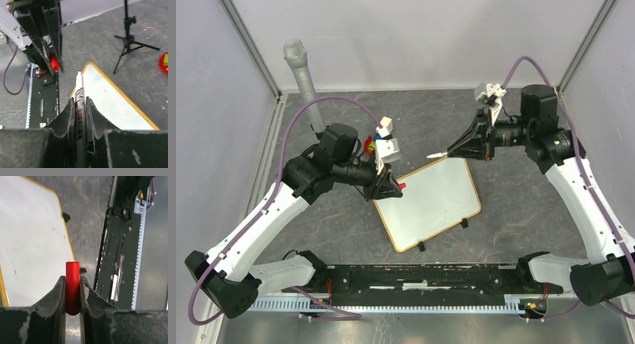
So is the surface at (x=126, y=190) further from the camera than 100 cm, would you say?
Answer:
No
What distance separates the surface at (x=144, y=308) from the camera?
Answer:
44.9 cm
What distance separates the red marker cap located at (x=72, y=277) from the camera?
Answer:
11.7 cm
